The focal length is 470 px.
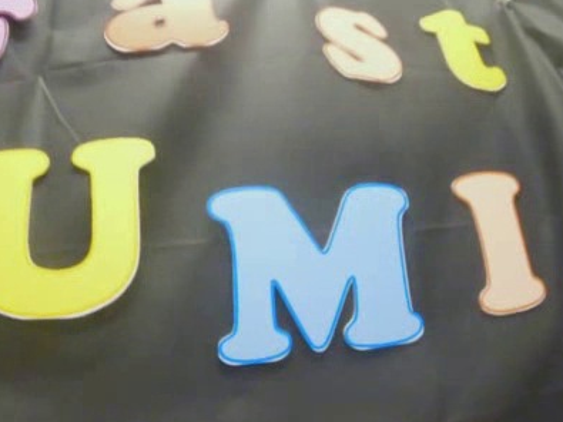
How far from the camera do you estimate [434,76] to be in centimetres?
102.5

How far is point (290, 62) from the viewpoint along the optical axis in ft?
2.987

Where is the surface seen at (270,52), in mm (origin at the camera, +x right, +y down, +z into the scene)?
(-5, -377, 912)

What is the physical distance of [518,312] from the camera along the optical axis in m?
0.824

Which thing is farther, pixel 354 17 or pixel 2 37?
pixel 354 17

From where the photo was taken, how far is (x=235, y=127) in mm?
818

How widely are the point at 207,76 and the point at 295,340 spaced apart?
57.0 cm

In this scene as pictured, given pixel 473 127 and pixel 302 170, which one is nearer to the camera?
pixel 302 170

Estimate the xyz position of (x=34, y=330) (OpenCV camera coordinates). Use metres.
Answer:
(-0.372, 0.205, 0.600)

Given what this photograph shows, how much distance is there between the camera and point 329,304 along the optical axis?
73.8cm

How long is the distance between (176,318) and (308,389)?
25.3 centimetres

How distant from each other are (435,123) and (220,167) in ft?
1.654

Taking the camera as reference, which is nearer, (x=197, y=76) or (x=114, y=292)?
(x=114, y=292)

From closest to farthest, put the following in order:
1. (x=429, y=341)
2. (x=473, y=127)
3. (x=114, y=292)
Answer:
(x=114, y=292) → (x=429, y=341) → (x=473, y=127)

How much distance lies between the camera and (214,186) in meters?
0.762

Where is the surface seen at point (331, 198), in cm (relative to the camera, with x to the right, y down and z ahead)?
(9.0, -2.6, 81.4)

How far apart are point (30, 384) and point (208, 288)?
335 mm

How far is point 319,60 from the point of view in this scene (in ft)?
3.067

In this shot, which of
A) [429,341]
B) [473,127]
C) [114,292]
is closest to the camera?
[114,292]

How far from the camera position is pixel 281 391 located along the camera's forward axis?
2.210 ft

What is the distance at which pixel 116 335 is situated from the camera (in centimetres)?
63.9

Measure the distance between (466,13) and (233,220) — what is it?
1.050 metres

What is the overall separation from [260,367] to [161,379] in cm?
15.8
